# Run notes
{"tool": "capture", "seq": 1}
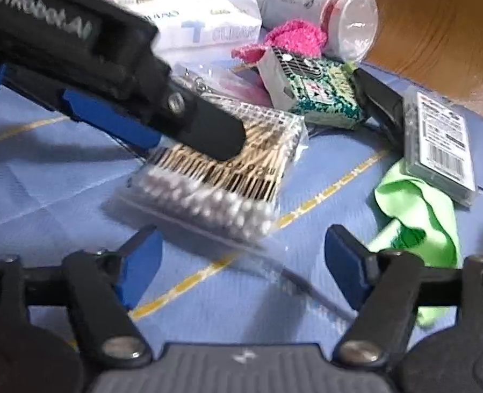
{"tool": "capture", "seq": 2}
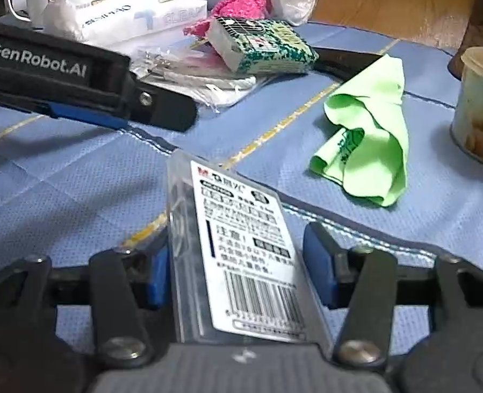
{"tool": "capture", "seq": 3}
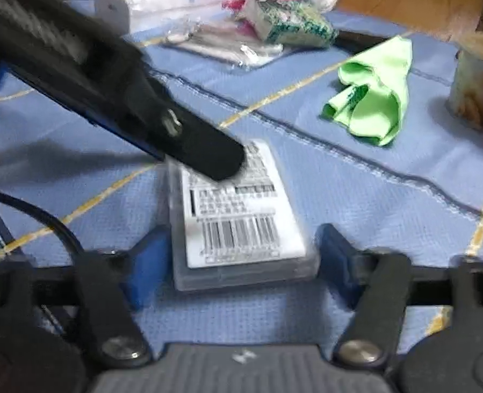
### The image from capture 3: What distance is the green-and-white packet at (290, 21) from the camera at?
Depth: 31.4 cm.

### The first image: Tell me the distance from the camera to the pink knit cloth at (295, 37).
I'd say 30.5 cm.

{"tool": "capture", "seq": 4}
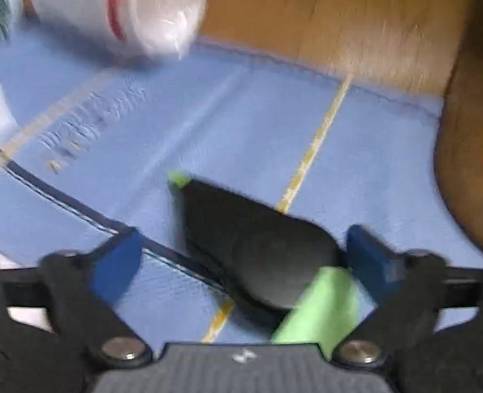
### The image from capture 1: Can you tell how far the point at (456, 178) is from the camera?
22.3 cm from the camera.

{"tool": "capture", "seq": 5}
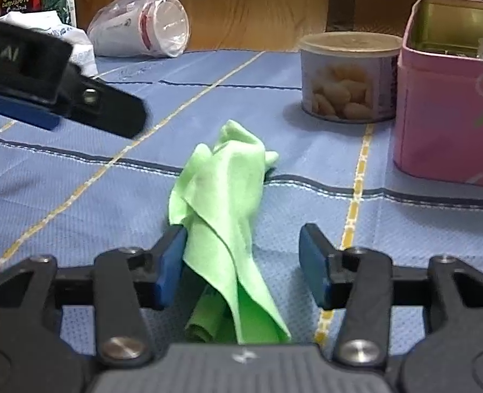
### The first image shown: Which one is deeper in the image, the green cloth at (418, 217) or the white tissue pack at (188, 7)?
The more distant is the white tissue pack.

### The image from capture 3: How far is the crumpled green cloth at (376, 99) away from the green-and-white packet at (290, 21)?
Roughly 12.4 cm in a straight line.

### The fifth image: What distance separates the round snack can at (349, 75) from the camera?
Somewhere near 25.9 cm.

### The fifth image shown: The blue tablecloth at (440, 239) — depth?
Roughly 16.7 cm from the viewpoint.

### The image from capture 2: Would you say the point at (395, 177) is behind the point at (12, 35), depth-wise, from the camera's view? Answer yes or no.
Yes

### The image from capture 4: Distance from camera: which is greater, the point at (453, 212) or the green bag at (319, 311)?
My answer is the point at (453, 212).

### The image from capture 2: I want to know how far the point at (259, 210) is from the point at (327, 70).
My estimate is 22.1 cm.

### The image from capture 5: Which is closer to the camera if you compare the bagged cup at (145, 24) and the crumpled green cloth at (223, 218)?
The crumpled green cloth is closest.

